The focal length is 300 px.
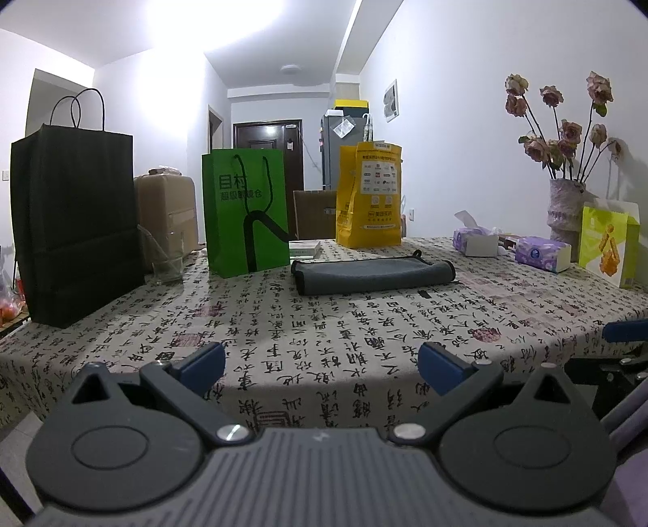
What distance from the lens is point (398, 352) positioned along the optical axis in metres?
0.316

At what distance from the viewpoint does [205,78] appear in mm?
3069

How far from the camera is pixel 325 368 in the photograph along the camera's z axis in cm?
29.3

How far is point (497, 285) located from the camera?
20.32 inches

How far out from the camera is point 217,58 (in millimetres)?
3050

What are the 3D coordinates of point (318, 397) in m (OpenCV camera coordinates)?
(-0.003, 0.121, 0.270)

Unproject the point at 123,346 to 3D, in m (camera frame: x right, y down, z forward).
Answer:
(-0.254, 0.098, 0.320)

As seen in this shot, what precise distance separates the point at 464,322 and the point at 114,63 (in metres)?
4.124

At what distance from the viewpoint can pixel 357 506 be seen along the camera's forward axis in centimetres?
3.8

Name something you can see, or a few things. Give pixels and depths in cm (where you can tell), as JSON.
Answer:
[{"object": "green bag", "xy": [247, 211], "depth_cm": 62.1}, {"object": "light-green box", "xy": [608, 247]}, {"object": "black paper bag", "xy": [77, 227], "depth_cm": 37.7}, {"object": "yellow bag", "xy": [369, 195], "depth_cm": 82.8}, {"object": "glass", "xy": [167, 260]}, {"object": "table", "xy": [324, 324], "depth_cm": 39.5}]

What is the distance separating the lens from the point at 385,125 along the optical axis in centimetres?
274.6

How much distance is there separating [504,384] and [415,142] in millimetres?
2307

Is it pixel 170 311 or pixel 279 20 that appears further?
pixel 279 20

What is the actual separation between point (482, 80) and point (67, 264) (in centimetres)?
164.7

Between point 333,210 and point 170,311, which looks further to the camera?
point 333,210

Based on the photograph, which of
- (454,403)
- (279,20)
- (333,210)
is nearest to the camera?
(454,403)

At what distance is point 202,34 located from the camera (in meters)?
2.375

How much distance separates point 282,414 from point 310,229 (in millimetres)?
1375
